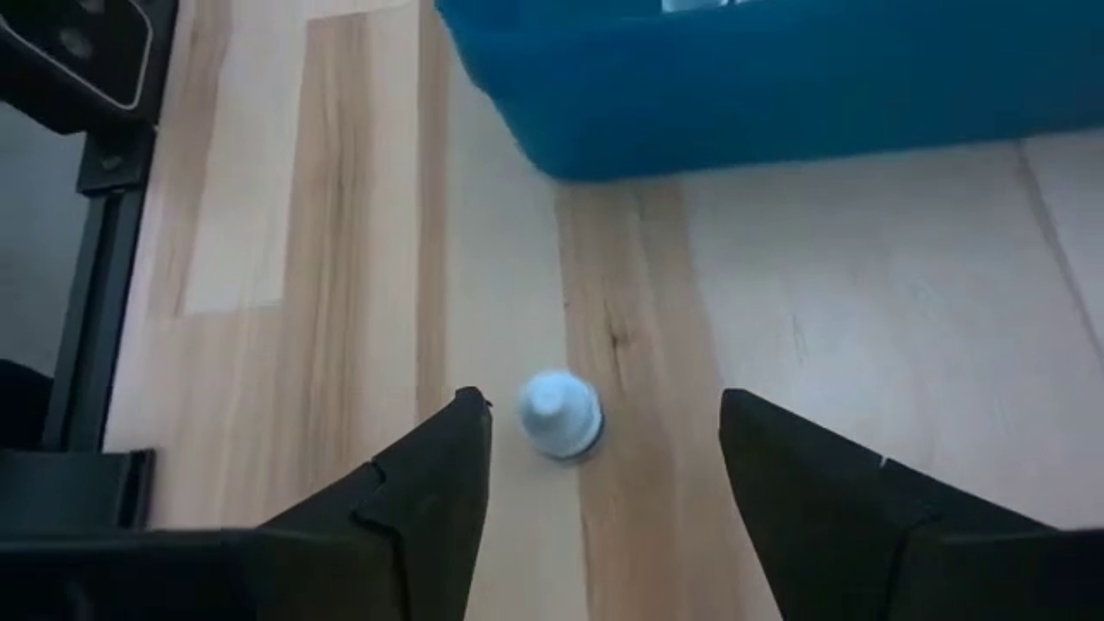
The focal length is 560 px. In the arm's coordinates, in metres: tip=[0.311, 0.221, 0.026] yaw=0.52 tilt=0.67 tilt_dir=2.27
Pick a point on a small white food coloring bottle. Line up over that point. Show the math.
Small white food coloring bottle: at (559, 416)
Where the gripper would land: (610, 419)
Error right in the picture ≈ -0.009 m
Error up in the picture ≈ -0.002 m
Picture right, in the arm's axes = (cos(yaw), sin(yaw)) = (cos(0.52), sin(0.52)) = (0.868, 0.497)
Picture up, in the arm's axes = (-sin(yaw), cos(yaw)) = (-0.497, 0.868)
Move = error right * picture right + error up * picture up = -0.009 * (0.868, 0.497) + (-0.002) * (-0.497, 0.868) = (-0.007, -0.006) m
Goal = tip + move = (0.311, 0.221) + (-0.007, -0.006) = (0.304, 0.215) m
Distance to move = sqrt((-0.007)^2 + (-0.006)^2) = 0.009 m
Already lined up (within 0.02 m)? 0.009 < 0.02, so yes
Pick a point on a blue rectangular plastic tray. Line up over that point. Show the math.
Blue rectangular plastic tray: at (778, 87)
Where the gripper would land: (610, 419)
Error right in the picture ≈ 0.040 m
Error up in the picture ≈ 0.072 m
Picture right, in the arm's axes = (cos(yaw), sin(yaw)) = (cos(0.52), sin(0.52)) = (0.868, 0.497)
Picture up, in the arm's axes = (-sin(yaw), cos(yaw)) = (-0.497, 0.868)
Move = error right * picture right + error up * picture up = 0.040 * (0.868, 0.497) + 0.072 * (-0.497, 0.868) = (-0.001, 0.082) m
Goal = tip + move = (0.311, 0.221) + (-0.001, 0.082) = (0.310, 0.303) m
Distance to move = sqrt((-0.001)^2 + 0.082^2) = 0.082 m
Already lined up (within 0.02 m)? 0.082 >= 0.02, so no
